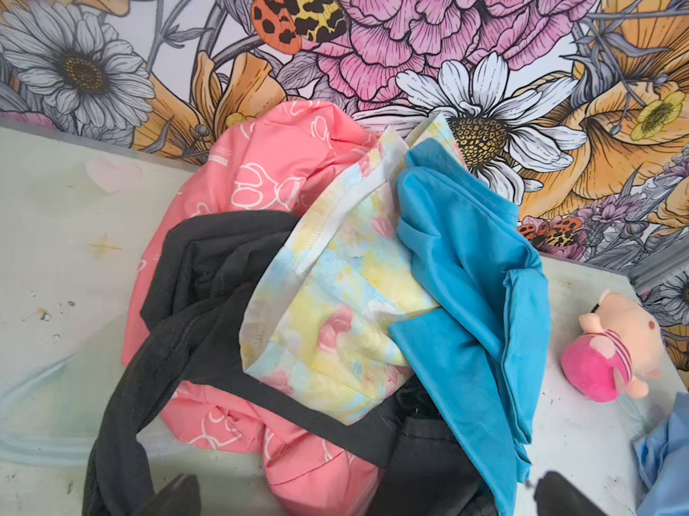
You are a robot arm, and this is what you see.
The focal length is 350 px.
<question>A cursor meant for the yellow cross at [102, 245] was placed on the pink plush toy by mistake. Which direction, as seen in this photo, corrects it: left or right?
1: left 2: right</question>
<answer>1: left</answer>
<question>If the two objects switched spots, which would shift right in the camera's view, the yellow cross or the pink plush toy?
1: the yellow cross 2: the pink plush toy</question>
<answer>1: the yellow cross</answer>
<question>Is a small leftward camera yaw a good way to centre the cloth at [473, 348]?
1: yes 2: no</question>
<answer>2: no</answer>
<question>In a left-right mirrored copy of this photo, which side shows the cloth at [473, 348], left or right?
1: left 2: right</question>
<answer>1: left</answer>
